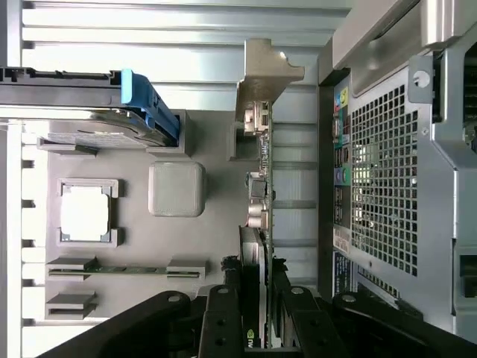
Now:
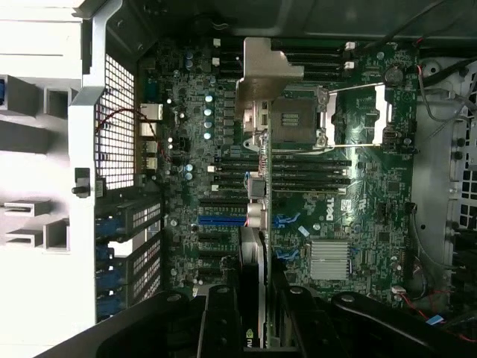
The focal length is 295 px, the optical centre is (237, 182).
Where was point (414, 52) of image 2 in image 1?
out of view
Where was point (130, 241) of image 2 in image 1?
hidden
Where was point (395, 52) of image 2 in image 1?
out of view
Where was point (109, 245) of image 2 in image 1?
hidden
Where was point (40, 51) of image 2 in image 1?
[195, 79]
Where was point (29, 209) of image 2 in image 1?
[197, 274]
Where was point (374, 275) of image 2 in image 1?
out of view
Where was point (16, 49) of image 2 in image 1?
[166, 77]
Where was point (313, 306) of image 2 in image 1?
on the gripper
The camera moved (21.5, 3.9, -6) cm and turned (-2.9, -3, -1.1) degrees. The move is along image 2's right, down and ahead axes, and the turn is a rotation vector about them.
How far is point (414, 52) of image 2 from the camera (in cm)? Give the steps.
In image 1: out of view, so can't triangulate
Depth ≈ 32.5 cm
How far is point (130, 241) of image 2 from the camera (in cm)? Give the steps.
In image 1: hidden, so can't triangulate
Depth ≈ 24.7 cm
